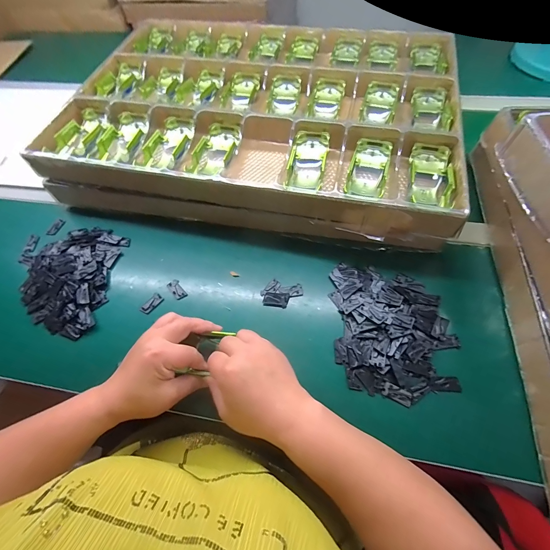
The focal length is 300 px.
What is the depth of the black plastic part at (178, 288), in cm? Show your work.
Opposite edges: (170, 281), (183, 298)
Actual span ≈ 3.3 cm
Span in pixels = √((183 − 170)² + (298 − 281)²) = 21 px
Depth = focal length × actual span / span in pixels = 300 × 3.3 / 21 = 47.1 cm
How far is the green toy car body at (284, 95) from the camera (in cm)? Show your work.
Opposite edges: (284, 75), (284, 115)
Actual span ≈ 7.2 cm
Span in pixels = 115 − 75 = 40 px
Depth = focal length × actual span / span in pixels = 300 × 7.2 / 40 = 54.0 cm
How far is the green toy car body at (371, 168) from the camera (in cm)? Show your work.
Opposite edges: (374, 139), (362, 196)
Actual span ≈ 8.8 cm
Span in pixels = √((374 − 362)² + (196 − 139)²) = 58 px
Depth = focal length × actual span / span in pixels = 300 × 8.8 / 58 = 45.5 cm
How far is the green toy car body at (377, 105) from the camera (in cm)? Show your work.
Opposite edges: (384, 82), (375, 123)
Actual span ≈ 7.2 cm
Span in pixels = √((384 − 375)² + (123 − 82)²) = 42 px
Depth = focal length × actual span / span in pixels = 300 × 7.2 / 42 = 51.4 cm
